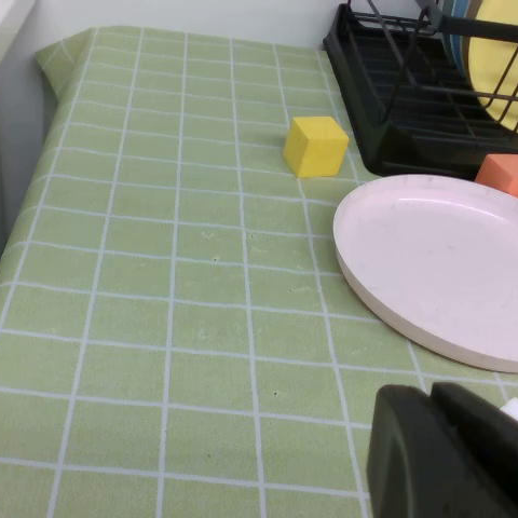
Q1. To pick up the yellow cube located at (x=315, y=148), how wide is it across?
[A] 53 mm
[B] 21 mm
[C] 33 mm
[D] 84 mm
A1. [A] 53 mm

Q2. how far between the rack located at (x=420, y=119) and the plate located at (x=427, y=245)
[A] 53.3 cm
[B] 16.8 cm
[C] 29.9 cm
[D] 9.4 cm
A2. [B] 16.8 cm

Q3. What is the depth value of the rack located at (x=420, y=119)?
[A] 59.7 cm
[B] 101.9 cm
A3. [A] 59.7 cm

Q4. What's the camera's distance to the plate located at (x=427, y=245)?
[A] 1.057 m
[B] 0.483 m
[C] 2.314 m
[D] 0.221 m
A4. [B] 0.483 m

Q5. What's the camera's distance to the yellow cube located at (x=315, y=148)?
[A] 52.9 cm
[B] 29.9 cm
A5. [A] 52.9 cm

